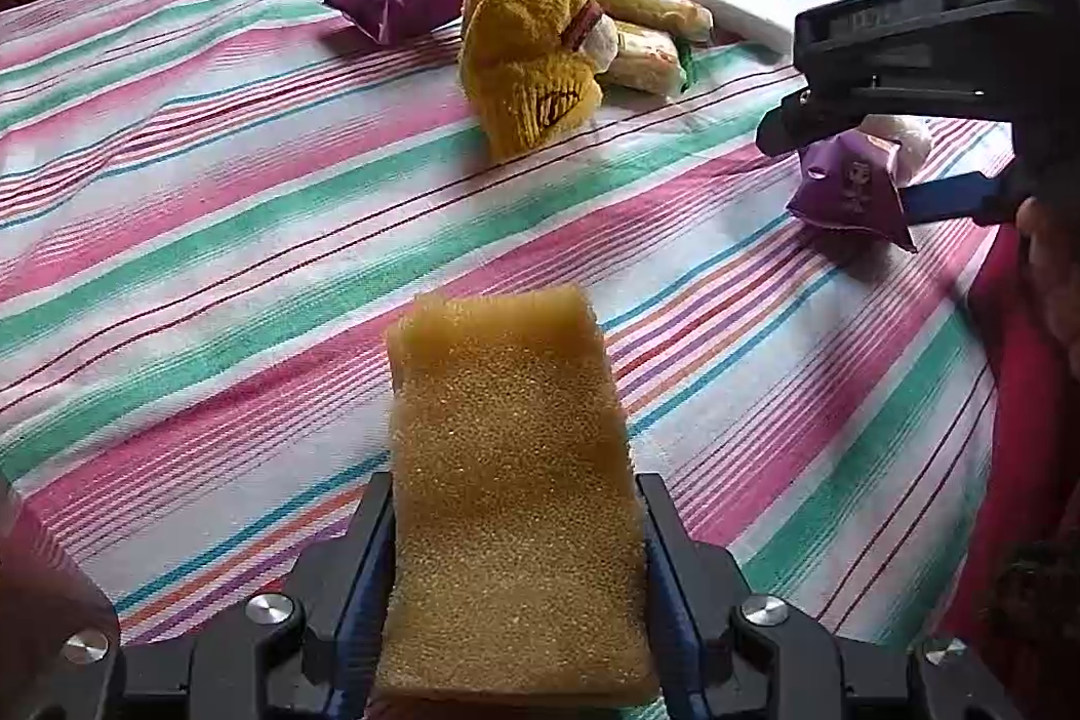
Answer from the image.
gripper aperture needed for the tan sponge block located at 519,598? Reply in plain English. Best guess: 0.041 m.
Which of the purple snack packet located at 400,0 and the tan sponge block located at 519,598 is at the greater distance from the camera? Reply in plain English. The purple snack packet.
